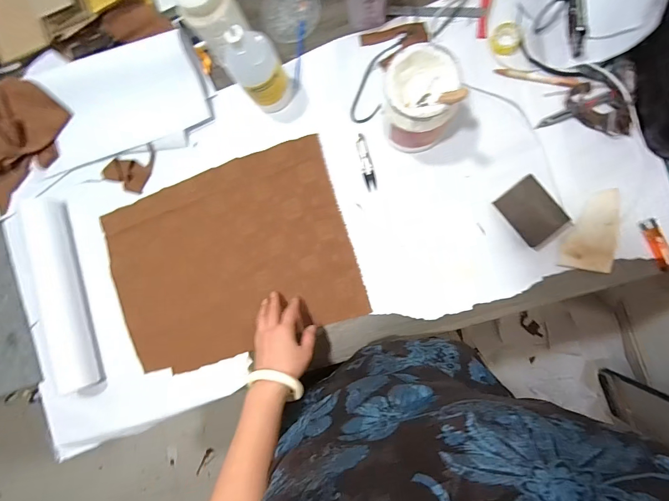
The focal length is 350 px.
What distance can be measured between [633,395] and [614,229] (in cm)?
94.2

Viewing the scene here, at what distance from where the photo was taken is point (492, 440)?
21.1 centimetres

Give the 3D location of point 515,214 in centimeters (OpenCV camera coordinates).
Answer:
(30.8, -6.1, 59.1)

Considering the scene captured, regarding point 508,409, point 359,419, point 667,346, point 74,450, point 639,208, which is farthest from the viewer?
point 667,346

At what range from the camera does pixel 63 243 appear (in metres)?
0.69

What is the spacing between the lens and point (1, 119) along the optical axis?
2.208ft

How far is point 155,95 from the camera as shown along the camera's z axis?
665mm

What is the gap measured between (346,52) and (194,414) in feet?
5.12

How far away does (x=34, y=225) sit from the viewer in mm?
671

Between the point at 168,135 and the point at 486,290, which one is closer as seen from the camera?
the point at 486,290

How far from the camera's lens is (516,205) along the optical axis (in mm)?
589

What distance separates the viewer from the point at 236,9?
544 millimetres

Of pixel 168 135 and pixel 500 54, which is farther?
pixel 168 135

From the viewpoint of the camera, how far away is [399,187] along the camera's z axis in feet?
2.07

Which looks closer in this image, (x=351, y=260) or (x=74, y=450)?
(x=351, y=260)

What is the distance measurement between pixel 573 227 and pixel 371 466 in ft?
1.84

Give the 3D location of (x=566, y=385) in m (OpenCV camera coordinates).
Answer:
(0.876, 0.511, 1.316)

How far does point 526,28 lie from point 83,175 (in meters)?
0.89

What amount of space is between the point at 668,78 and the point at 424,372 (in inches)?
23.88

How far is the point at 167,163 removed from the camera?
0.69m

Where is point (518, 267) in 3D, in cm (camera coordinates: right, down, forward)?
(32.0, 3.0, 60.5)

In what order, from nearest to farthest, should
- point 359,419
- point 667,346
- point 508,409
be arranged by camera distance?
point 508,409, point 359,419, point 667,346

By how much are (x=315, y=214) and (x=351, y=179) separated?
9.4 centimetres
